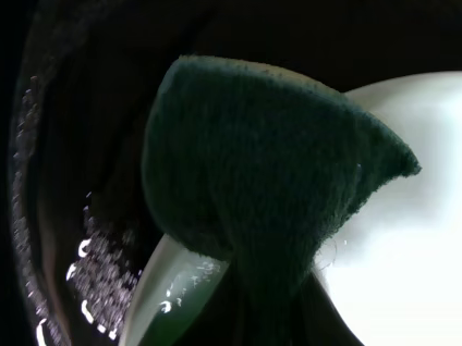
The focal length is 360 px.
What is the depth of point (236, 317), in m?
0.064
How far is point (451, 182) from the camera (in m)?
0.110
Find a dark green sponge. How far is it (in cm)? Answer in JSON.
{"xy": [255, 172], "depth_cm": 7.2}
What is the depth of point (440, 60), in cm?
10.8
